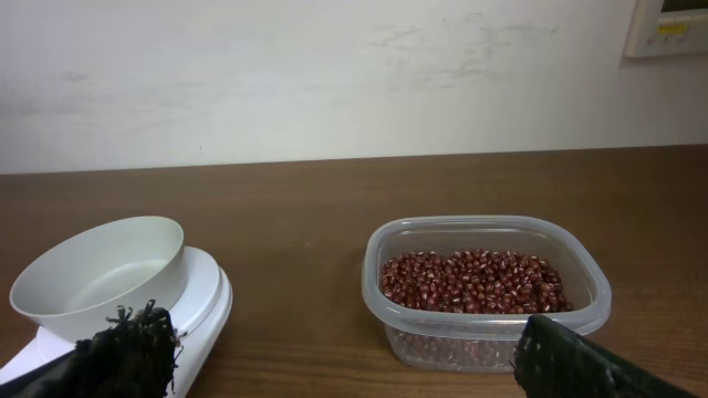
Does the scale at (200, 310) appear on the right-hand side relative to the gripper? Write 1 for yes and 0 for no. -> 0
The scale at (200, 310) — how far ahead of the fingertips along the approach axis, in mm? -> ~154 millimeters
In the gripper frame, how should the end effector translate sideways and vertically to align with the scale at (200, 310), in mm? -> 123 millimeters to the left, then 132 millimeters down
